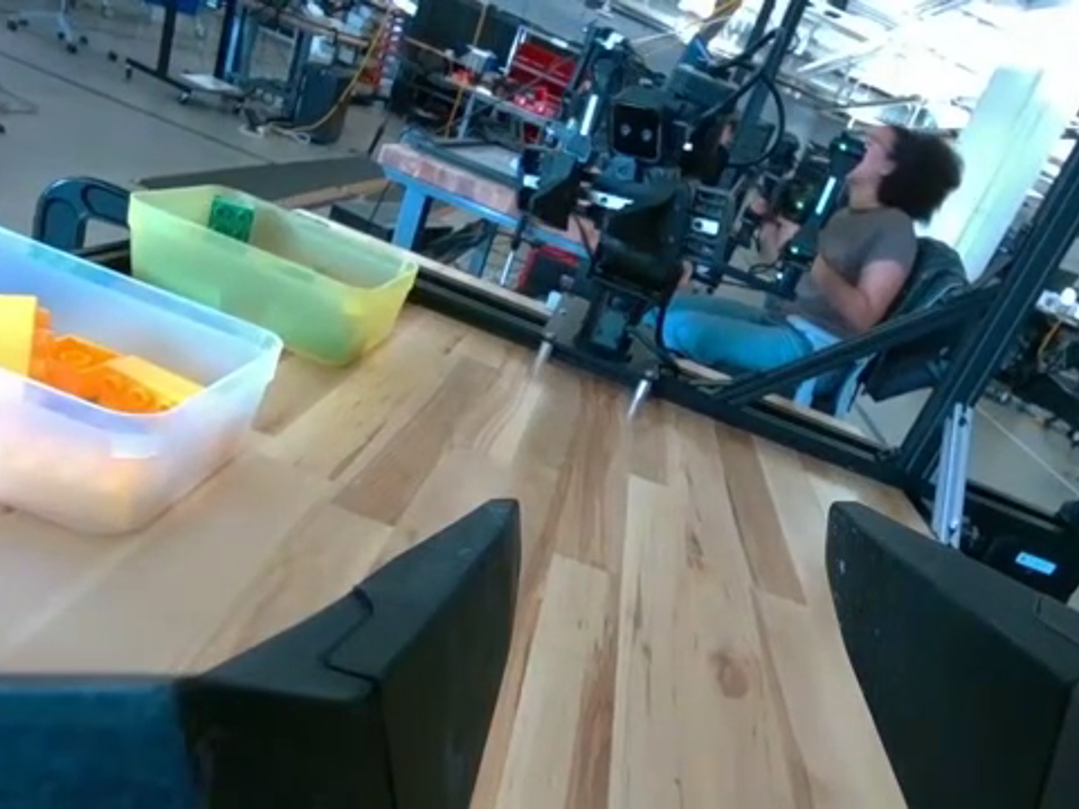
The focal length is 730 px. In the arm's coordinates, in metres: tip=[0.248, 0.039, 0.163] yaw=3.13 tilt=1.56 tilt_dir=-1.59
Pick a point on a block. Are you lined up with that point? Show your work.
Block: at (10, 313)
Going straight down, the gripper lands: below the image
Error right in the image: about -0.277 m
Error up in the image: about 0.243 m
Image right, in the arm's axes = (cos(yaw), sin(yaw)) = (cos(3.13), sin(3.13)) = (-1.000, 0.012)
Image up, in the arm's axes = (-sin(yaw), cos(yaw)) = (-0.012, -1.000)
Move = error right * image right + error up * image up = -0.277 * (-1.000, 0.012) + 0.243 * (-0.012, -1.000) = (0.274, -0.246) m
Target = tip + move = (0.248, 0.039) + (0.274, -0.246) = (0.522, -0.207) m
Distance to move = sqrt(0.274^2 + (-0.246)^2) = 0.368 m
Lined up (within 0.02 m)? 0.368 >= 0.02, so no
